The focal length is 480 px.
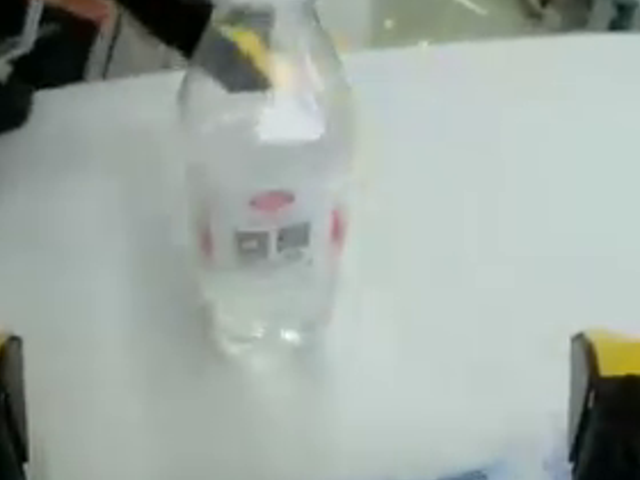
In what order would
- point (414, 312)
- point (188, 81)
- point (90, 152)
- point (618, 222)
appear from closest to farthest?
point (188, 81)
point (414, 312)
point (618, 222)
point (90, 152)

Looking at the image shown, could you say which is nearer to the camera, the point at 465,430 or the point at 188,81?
the point at 188,81

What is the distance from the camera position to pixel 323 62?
0.437 ft

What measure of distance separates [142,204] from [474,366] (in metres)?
0.214

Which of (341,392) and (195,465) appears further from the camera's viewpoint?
(341,392)

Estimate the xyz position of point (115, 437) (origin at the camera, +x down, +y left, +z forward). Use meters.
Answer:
(0.089, 0.083, 0.182)

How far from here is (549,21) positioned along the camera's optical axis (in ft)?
9.475

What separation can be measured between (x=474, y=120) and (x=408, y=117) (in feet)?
0.194

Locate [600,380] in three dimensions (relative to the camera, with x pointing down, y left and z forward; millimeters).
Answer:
(31, -55, 83)

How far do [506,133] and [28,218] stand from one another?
364 mm

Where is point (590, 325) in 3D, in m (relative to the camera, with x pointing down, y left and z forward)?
(0.054, -0.146, 0.234)

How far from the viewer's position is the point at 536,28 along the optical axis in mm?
2896

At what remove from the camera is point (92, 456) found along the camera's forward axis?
0.174 m

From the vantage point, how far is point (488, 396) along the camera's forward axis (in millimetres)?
207

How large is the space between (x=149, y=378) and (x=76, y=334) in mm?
46

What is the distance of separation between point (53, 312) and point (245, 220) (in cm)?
14.6

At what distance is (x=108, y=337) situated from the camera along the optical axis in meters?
0.219

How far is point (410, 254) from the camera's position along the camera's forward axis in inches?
10.76

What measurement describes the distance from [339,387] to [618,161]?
1.001 ft

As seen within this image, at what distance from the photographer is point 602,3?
222.4 centimetres

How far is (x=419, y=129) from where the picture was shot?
373 millimetres

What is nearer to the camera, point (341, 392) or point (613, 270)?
point (341, 392)

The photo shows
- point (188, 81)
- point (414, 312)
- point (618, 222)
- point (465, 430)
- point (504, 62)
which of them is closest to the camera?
point (188, 81)
